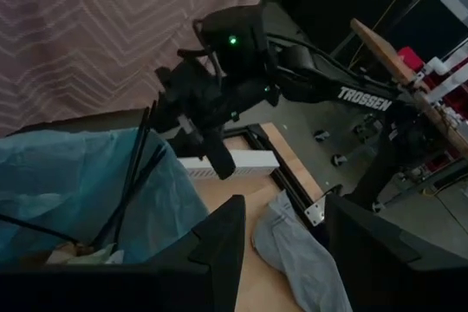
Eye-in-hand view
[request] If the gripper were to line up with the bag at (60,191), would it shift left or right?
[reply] left
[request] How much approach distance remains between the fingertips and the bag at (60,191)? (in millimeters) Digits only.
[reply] 146
